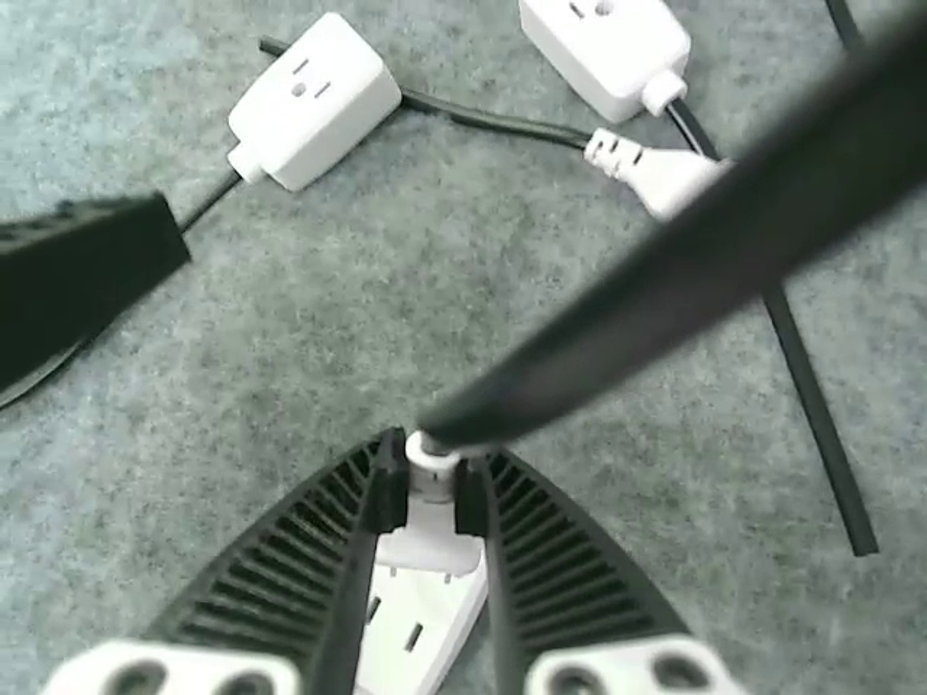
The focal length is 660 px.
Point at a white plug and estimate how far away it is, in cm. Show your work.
Location: (329, 90)
Endpoints: (240, 175), (372, 49)
Size in pixels = √((372 - 240)² + (175 - 49)²) = 182 px
True size ≈ 5.6 cm
Distance = focal length · true size / size in pixels = 660 · 5.6 / 182 = 20.3 cm
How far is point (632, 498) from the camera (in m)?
0.172
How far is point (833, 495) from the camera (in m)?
0.162
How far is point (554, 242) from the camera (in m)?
0.195
